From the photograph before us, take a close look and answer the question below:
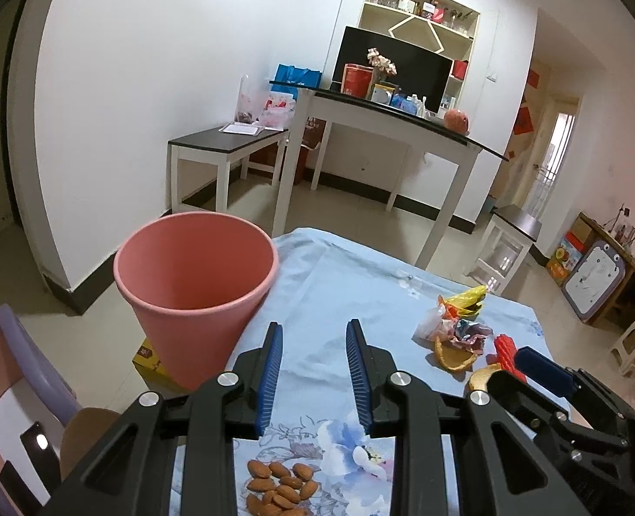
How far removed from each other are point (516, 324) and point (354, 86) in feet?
5.14

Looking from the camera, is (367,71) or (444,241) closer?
(367,71)

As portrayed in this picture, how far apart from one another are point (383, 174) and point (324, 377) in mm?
1964

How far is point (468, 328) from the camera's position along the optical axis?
0.31 metres

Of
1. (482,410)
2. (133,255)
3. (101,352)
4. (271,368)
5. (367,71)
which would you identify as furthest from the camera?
(367,71)

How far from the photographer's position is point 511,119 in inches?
59.52

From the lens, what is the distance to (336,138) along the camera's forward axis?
1.90m

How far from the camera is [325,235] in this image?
0.46m

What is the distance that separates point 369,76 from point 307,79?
49.1 centimetres

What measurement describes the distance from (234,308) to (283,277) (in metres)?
0.11

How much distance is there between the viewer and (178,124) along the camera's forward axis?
96.9 cm

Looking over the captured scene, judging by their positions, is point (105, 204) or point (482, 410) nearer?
point (482, 410)

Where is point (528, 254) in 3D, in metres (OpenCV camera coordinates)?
(2.298, -0.048, 2.247)

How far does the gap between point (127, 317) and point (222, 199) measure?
0.62 metres

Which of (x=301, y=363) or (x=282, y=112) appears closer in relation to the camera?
(x=301, y=363)

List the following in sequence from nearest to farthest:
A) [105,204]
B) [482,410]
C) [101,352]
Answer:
1. [482,410]
2. [101,352]
3. [105,204]

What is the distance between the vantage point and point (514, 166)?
266.4 cm

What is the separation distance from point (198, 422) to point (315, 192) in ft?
6.46

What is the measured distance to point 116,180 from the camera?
2.369 feet

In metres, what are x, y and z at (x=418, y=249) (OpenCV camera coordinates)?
(0.644, -0.056, 1.631)

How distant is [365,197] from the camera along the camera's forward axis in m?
2.10

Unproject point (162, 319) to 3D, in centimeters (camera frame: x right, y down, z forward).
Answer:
(-16.0, 6.4, 24.0)

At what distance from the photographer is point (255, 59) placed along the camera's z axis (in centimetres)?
136.1
